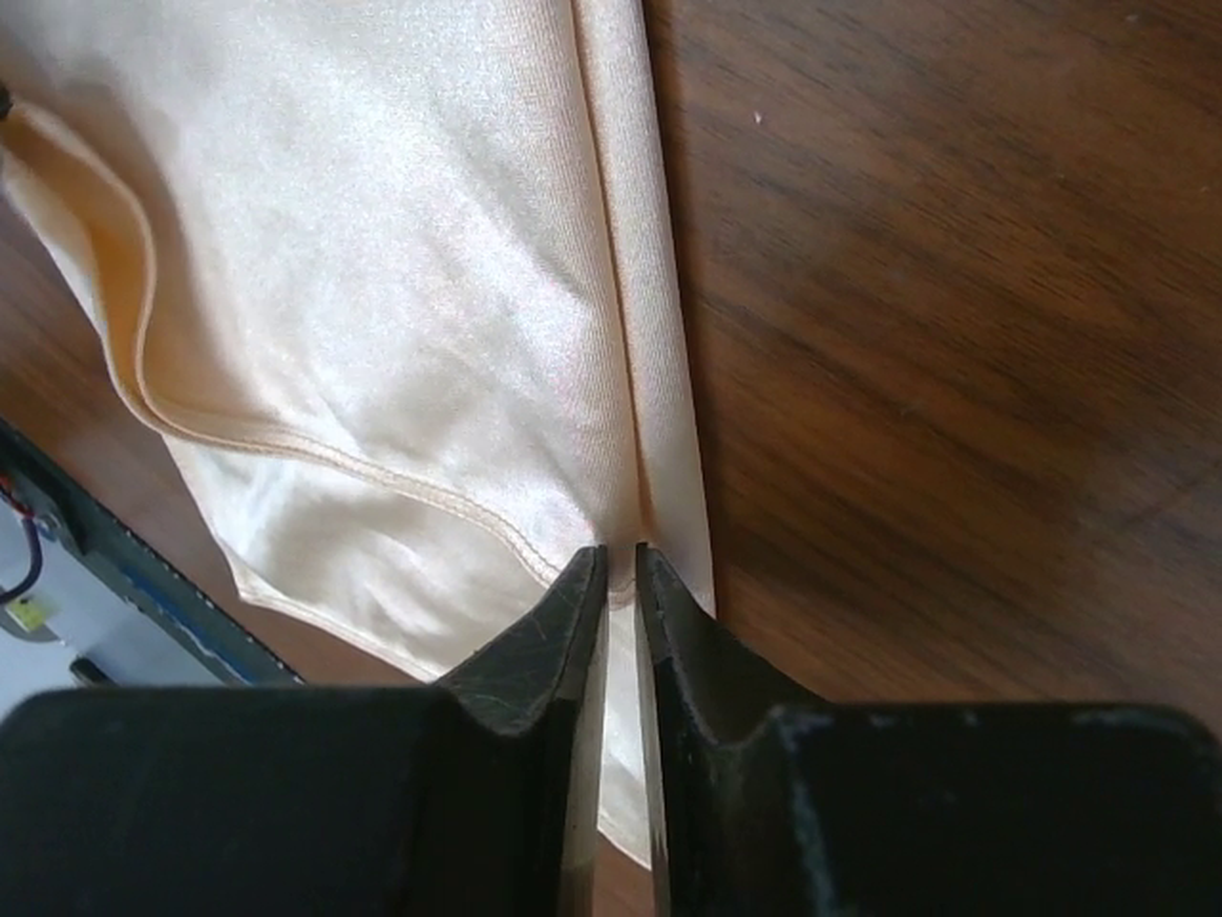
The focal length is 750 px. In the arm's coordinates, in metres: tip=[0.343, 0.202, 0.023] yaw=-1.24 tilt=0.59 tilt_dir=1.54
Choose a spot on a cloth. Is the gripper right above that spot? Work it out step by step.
Cloth: at (358, 237)
Going straight down, the gripper lands at: (619, 560)
Error right in the picture: about -0.072 m
Error up in the picture: about 0.047 m
Picture right, in the arm's axes = (cos(yaw), sin(yaw)) = (cos(-1.24), sin(-1.24)) = (0.325, -0.946)
Picture up, in the arm's axes = (-sin(yaw), cos(yaw)) = (0.946, 0.325)
Move = error right * picture right + error up * picture up = -0.072 * (0.325, -0.946) + 0.047 * (0.946, 0.325) = (0.021, 0.083) m
Goal = tip + move = (0.343, 0.202) + (0.021, 0.083) = (0.364, 0.285) m
Length of the move = sqrt(0.021^2 + 0.083^2) = 0.086 m
Lined up (within 0.02 m)? 0.086 >= 0.02, so no
